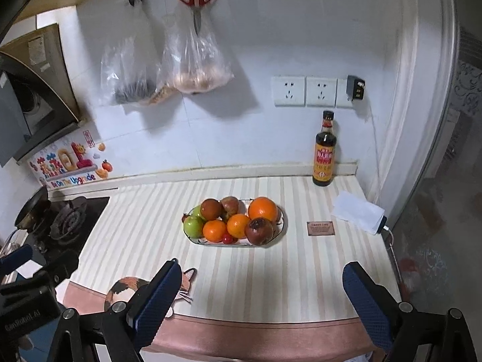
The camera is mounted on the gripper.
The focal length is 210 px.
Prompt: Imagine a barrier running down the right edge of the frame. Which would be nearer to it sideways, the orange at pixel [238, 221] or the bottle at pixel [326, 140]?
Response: the bottle

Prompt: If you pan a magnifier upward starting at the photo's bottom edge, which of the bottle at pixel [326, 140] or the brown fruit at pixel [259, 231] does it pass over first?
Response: the brown fruit

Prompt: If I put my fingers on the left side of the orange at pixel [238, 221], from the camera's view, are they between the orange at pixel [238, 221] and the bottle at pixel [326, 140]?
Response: no

